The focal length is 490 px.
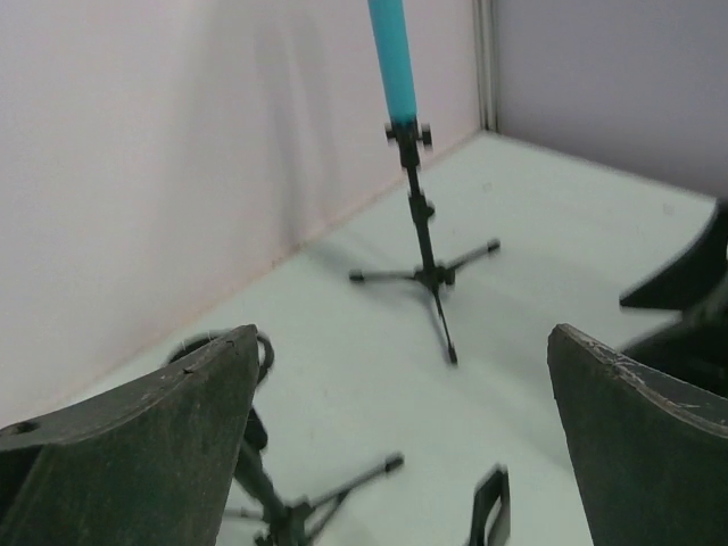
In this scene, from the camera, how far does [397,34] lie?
1.591 ft

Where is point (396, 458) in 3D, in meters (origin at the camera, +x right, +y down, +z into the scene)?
(0.032, 0.180, 0.471)

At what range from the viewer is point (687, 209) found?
655mm

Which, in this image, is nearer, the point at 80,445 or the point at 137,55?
the point at 80,445

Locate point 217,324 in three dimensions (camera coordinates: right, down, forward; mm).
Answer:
(-198, 71, 691)

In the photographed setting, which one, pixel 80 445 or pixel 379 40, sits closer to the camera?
pixel 80 445

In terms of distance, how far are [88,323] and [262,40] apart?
0.419m

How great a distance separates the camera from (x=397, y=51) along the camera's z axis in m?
0.493

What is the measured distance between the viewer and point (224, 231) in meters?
0.712

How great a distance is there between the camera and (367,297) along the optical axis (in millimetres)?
667

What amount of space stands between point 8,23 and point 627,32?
0.758 m

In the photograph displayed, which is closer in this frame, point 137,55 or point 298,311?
point 137,55

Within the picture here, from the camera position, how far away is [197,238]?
0.689 metres

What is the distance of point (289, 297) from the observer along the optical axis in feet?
2.303

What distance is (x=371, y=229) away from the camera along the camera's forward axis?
0.784m

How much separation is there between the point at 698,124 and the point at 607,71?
162 mm

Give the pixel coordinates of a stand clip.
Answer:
[488, 507]

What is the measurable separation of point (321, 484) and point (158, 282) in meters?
0.360
